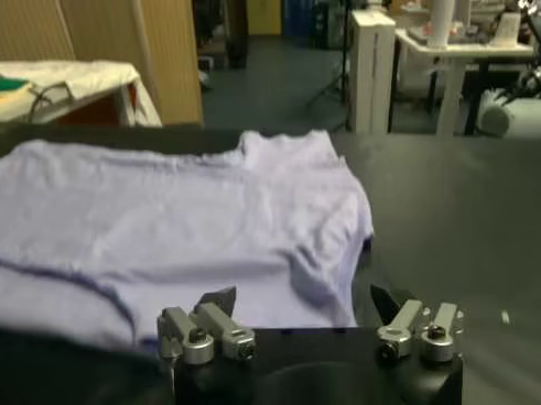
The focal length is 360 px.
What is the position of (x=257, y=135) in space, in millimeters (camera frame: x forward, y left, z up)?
(569, 20, 103)

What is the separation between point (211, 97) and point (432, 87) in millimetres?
2127

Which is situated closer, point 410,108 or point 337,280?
point 337,280

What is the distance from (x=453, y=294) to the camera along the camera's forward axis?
285 mm

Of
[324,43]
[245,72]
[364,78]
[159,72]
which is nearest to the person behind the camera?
[364,78]

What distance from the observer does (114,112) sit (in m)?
1.311

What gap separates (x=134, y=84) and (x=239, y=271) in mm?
1145

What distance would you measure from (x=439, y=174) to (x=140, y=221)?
1.192 ft

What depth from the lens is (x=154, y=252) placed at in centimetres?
33.9

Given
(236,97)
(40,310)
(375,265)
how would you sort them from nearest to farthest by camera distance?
1. (40,310)
2. (375,265)
3. (236,97)

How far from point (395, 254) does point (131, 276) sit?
233 mm

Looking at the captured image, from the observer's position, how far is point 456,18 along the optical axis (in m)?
1.990

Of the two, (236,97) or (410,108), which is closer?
(410,108)

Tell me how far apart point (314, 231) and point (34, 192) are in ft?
1.191

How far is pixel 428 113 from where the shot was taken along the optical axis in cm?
301.7

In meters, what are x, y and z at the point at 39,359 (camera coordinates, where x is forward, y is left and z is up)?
(0.260, 0.163, -0.111)

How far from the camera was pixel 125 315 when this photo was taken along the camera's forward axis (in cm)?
27.1

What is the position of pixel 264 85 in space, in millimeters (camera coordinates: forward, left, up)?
(4047, 58, 1299)

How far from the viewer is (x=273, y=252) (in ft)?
1.052

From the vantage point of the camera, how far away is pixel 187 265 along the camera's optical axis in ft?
1.037

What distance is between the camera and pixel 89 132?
0.659m

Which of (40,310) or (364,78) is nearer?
(40,310)

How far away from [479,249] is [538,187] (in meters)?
0.160
